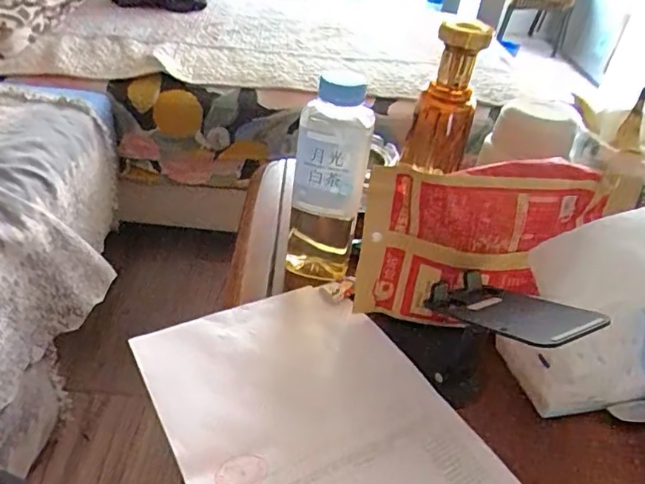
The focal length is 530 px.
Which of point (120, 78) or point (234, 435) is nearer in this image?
point (234, 435)

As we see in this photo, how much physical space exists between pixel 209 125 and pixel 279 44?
35.8cm

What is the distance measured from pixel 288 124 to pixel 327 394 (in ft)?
2.331

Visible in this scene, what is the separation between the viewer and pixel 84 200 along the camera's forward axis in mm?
838

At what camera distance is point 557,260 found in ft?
1.522

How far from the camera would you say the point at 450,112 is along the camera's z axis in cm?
54.4

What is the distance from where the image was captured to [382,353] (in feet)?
1.561

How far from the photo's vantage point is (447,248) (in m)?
0.474

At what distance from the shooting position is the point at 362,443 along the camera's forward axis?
0.393 meters

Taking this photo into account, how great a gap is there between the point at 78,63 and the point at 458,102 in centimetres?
79.4

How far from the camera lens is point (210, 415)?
40.5 centimetres

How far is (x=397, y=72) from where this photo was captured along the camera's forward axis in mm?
1233

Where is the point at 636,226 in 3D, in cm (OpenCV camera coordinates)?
(24.6, -1.2, 42.8)

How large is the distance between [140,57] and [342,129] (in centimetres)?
73.1

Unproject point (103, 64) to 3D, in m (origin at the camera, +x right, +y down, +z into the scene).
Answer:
(-0.425, -0.344, 1.016)

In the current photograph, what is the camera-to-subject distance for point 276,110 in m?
1.040

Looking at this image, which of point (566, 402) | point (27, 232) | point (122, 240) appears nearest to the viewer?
point (566, 402)

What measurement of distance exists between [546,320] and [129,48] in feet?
3.287

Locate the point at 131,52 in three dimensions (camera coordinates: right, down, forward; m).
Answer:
(-0.383, -0.378, 1.053)

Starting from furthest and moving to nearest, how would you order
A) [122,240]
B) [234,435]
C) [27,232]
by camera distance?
[122,240], [27,232], [234,435]

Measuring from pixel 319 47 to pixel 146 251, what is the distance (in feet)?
2.165

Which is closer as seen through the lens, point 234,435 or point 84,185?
point 234,435
